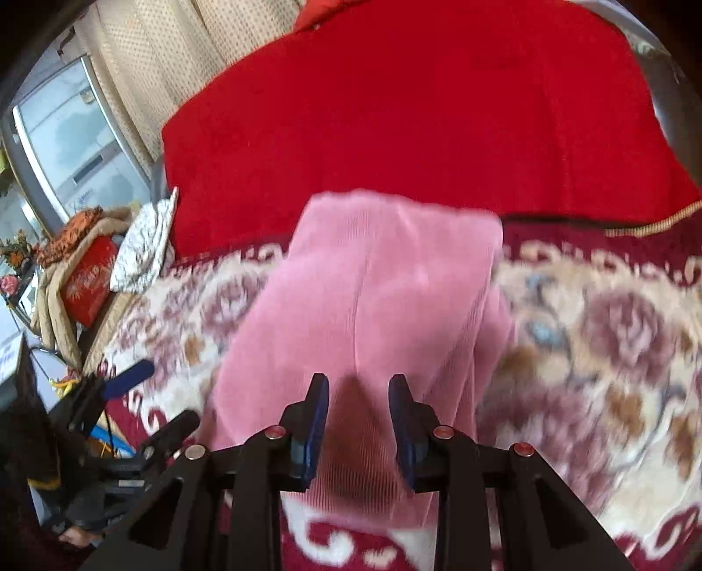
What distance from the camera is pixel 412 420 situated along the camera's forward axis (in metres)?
0.082

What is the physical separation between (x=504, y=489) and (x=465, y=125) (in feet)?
1.478

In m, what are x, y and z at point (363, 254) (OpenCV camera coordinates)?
(0.006, -0.041, 0.203)

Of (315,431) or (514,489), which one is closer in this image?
(514,489)

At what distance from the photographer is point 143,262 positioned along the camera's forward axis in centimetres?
60.4

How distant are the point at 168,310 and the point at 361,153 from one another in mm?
495

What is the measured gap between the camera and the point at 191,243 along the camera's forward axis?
667 millimetres

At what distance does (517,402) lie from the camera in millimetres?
173

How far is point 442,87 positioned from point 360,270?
15.19 inches

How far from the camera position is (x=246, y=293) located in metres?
0.394

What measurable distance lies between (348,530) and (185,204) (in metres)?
0.873

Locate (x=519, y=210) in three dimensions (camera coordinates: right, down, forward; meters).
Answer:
(0.242, -0.146, 0.326)

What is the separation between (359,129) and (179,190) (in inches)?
24.81

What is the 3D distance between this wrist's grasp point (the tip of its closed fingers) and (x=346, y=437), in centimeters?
3.7

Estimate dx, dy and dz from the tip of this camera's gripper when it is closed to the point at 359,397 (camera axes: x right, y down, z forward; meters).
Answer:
(0.001, 0.014, 0.020)

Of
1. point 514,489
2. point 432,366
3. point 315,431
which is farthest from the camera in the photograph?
point 432,366

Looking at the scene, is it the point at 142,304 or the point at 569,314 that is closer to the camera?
the point at 569,314

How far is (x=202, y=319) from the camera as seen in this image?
38.0cm

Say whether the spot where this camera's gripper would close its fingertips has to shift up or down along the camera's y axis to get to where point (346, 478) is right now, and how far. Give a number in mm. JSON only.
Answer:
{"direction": "down", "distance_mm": 54}

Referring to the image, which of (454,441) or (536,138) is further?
(536,138)

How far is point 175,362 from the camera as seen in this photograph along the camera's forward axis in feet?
1.109

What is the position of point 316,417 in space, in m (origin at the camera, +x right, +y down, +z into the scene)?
(-0.013, 0.037, 0.086)

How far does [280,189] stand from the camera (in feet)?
1.644

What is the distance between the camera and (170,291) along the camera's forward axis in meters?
0.545

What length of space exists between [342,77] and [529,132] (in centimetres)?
35.6

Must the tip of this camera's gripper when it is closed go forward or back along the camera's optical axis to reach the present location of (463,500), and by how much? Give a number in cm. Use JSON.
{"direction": "back", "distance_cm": 8.2}

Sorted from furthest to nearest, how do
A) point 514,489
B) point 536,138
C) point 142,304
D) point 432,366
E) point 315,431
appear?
point 142,304 → point 536,138 → point 432,366 → point 315,431 → point 514,489
